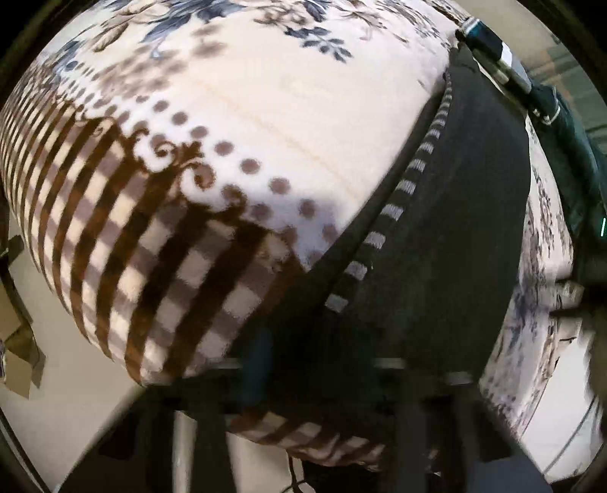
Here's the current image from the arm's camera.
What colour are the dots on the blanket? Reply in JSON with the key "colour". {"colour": "brown"}
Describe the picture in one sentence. A wide-angle view from above a gripper shows a dark garment with a striped strip lying on a floral and checked blanket, with more fabric at the upper right.
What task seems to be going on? A gripper seems to be handling or folding clothes on a bed.
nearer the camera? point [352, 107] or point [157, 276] point [157, 276]
